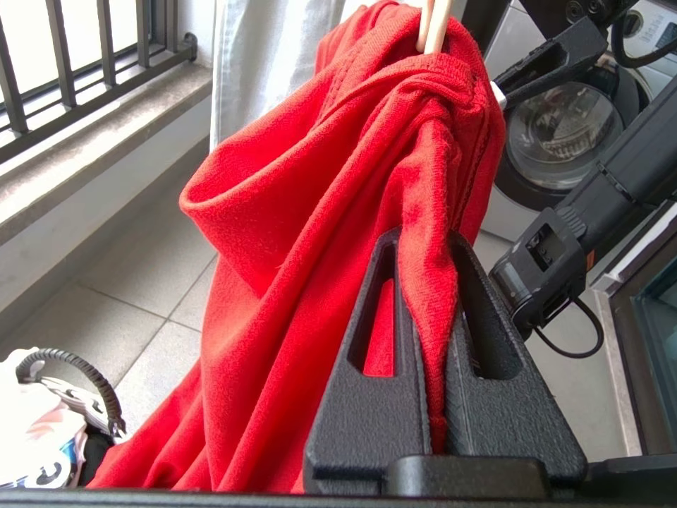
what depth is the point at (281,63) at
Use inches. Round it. 31 inches.
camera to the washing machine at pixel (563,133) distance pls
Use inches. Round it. 61 inches.
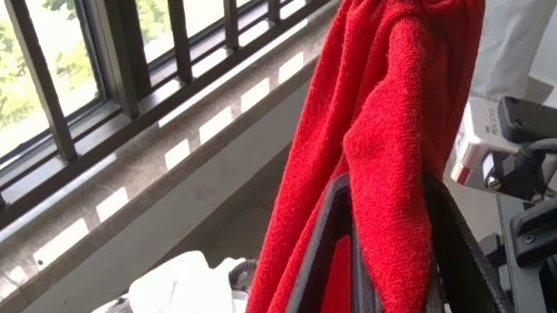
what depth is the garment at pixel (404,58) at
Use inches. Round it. 4 inches.
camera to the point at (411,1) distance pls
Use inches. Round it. 4 inches.
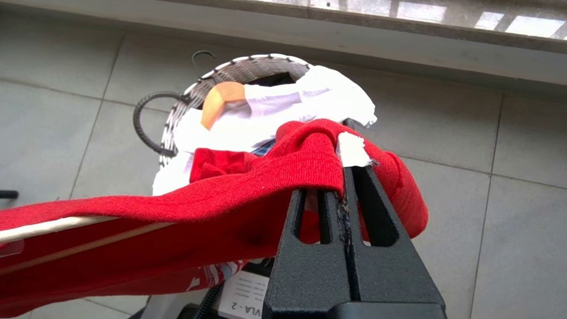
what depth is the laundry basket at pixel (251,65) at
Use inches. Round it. 27 inches.
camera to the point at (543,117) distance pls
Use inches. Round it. 33 inches.
